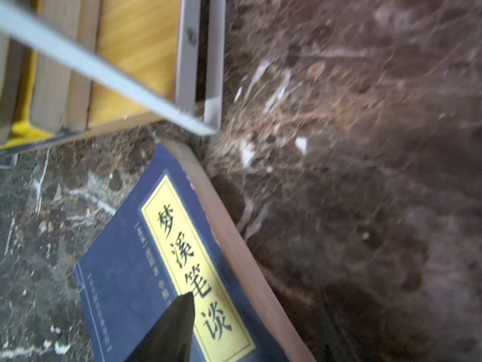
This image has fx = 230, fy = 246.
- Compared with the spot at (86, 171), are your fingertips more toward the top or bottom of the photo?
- The fingertips are nearer the bottom of the photo than the spot at (86, 171).
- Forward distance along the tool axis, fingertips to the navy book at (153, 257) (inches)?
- Still 1.3 in.
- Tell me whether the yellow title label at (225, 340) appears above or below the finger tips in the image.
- The yellow title label at (225, 340) appears below the finger tips in the image.
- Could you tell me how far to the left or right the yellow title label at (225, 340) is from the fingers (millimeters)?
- It's 11 mm left.
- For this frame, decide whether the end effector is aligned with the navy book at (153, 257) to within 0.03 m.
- Nope
